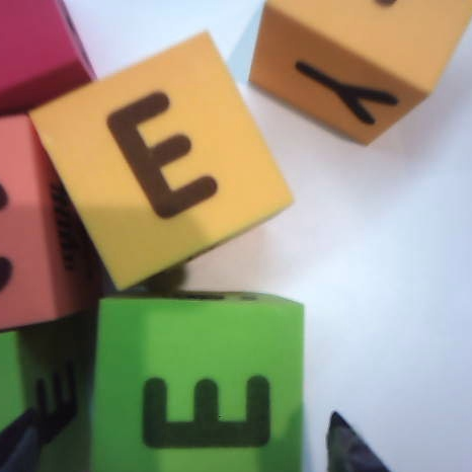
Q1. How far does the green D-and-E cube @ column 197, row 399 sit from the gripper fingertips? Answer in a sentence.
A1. That's about 0.017 m.

